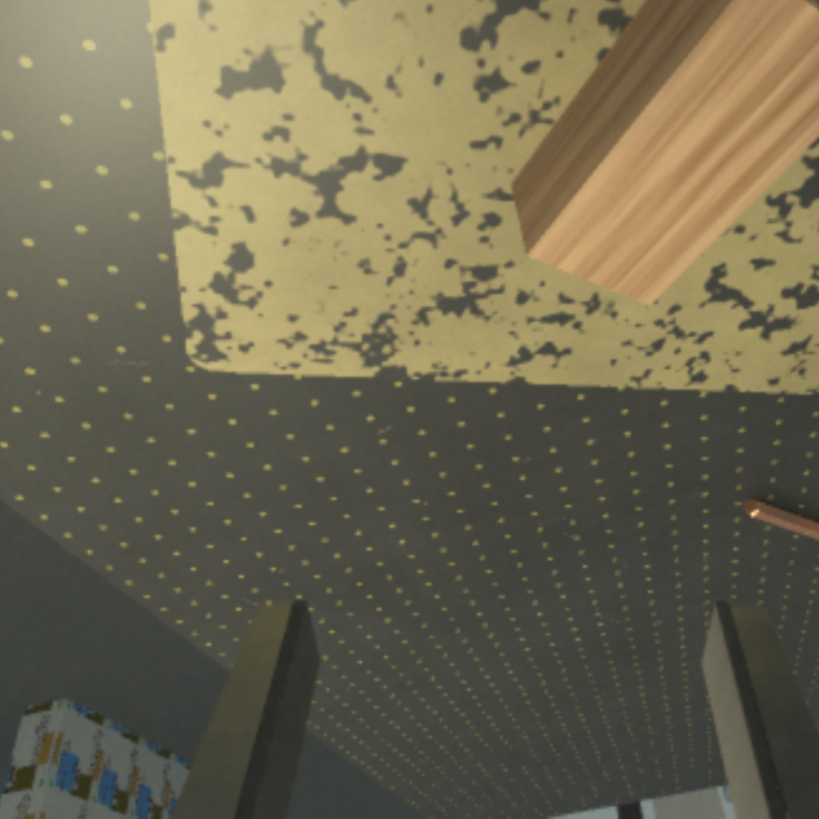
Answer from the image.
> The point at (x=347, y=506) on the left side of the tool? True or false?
True
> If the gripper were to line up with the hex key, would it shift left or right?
My answer: right.
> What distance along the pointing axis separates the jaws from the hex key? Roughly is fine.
I'd say 8 inches.
